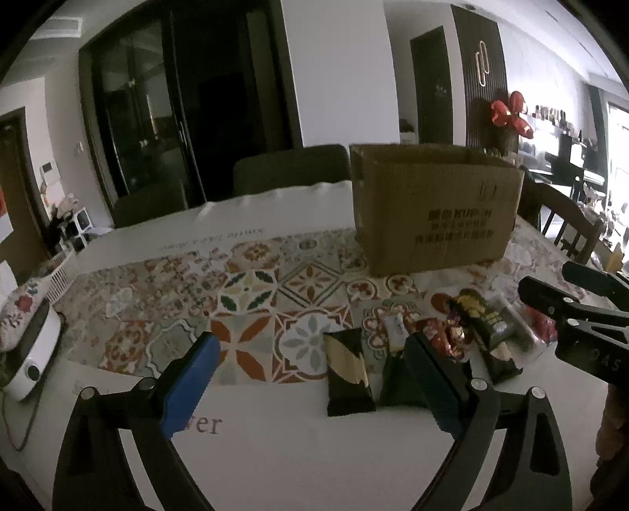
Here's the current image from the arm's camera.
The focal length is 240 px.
the spot at pixel (144, 143) vs the spot at pixel (203, 330) farther	The spot at pixel (144, 143)
viewer distance to the spot at pixel (482, 139)	1833 mm
nearest to cam (the spot at pixel (317, 280)|the spot at pixel (440, 336))	The spot at pixel (440, 336)
lens-to-spot at pixel (306, 171) distance	688 mm
